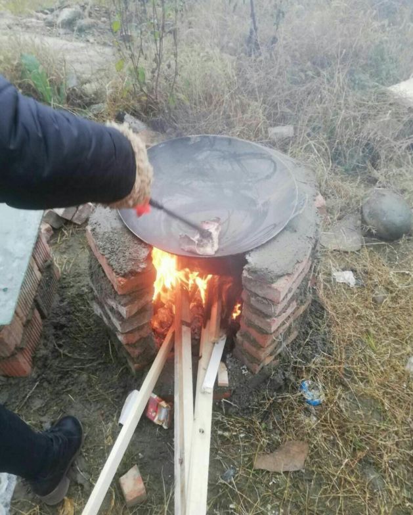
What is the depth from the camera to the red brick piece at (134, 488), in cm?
178.6
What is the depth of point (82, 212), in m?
3.010
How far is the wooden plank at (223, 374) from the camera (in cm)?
203.8
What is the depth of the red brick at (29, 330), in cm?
222.5
